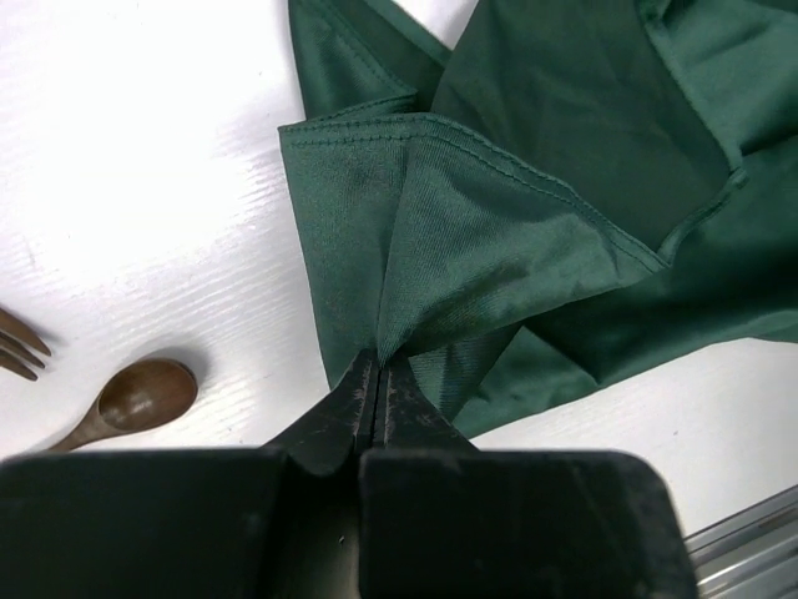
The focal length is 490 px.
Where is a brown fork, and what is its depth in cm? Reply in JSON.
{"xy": [18, 336], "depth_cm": 21.0}
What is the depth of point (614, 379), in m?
0.239
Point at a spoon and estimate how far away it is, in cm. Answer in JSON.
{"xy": [153, 392], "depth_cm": 21.5}
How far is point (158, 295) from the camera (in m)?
0.220
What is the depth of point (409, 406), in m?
0.097
